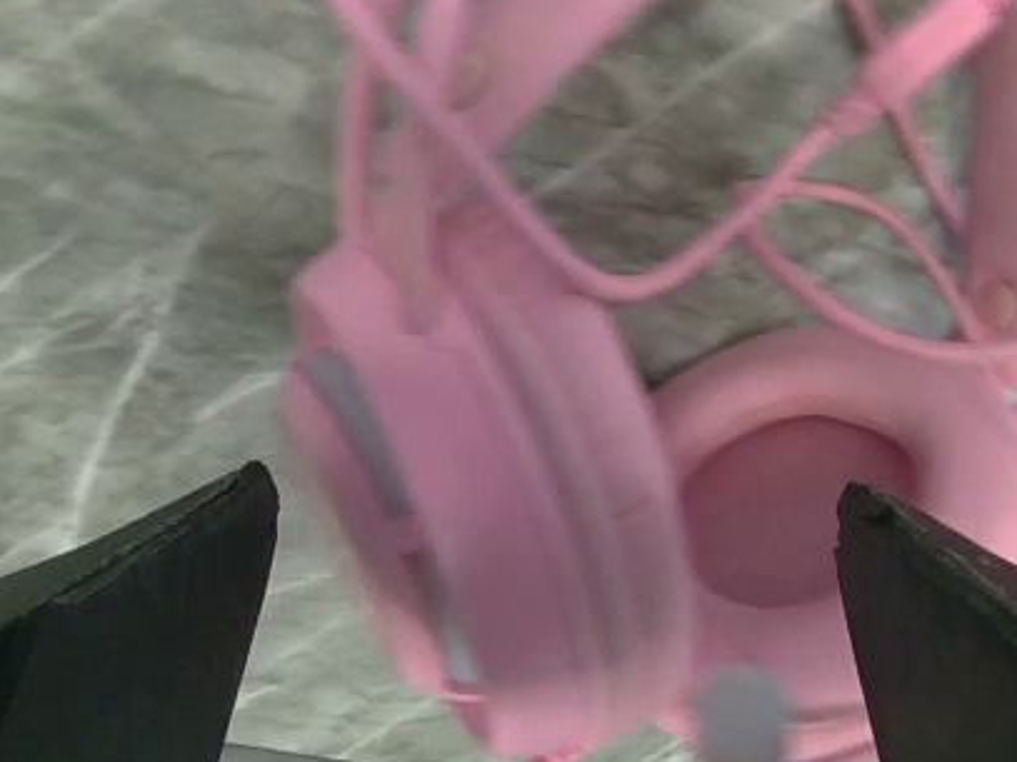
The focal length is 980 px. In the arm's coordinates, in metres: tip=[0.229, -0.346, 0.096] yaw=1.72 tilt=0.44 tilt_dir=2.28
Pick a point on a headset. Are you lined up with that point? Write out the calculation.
Headset: pixel (583, 543)
Going straight down, the gripper lands at: (551, 489)
Error right in the picture ≈ 0.004 m
Error up in the picture ≈ -0.009 m
Picture right, in the arm's axes = (cos(yaw), sin(yaw)) = (cos(1.72), sin(1.72)) = (-0.149, 0.989)
Picture up, in the arm's axes = (-sin(yaw), cos(yaw)) = (-0.989, -0.149)
Move = error right × picture right + error up × picture up = 0.004 × (-0.149, 0.989) + (-0.009) × (-0.989, -0.149) = (0.008, 0.005) m
Goal = tip + move = (0.229, -0.346) + (0.008, 0.005) = (0.237, -0.341) m
Length of the move = √(0.008² + 0.005²) = 0.009 m
Lined up (within 0.02 m)? 0.009 < 0.02, so yes
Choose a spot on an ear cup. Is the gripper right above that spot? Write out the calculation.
Ear cup: pixel (800, 413)
Going straight down, the gripper lands at: (551, 489)
Error right in the picture ≈ 0.078 m
Error up in the picture ≈ -0.044 m (measured parallel to the ground, though from here the point appears above the landing spot)
Picture right, in the arm's axes = (cos(yaw), sin(yaw)) = (cos(1.72), sin(1.72)) = (-0.149, 0.989)
Picture up, in the arm's axes = (-sin(yaw), cos(yaw)) = (-0.989, -0.149)
Move = error right × picture right + error up × picture up = 0.078 × (-0.149, 0.989) + (-0.044) × (-0.989, -0.149) = (0.032, 0.084) m
Goal = tip + move = (0.229, -0.346) + (0.032, 0.084) = (0.261, -0.262) m
Length of the move = √(0.032² + 0.084²) = 0.090 m
Lined up (within 0.02 m)? 0.090 ≥ 0.02, so no
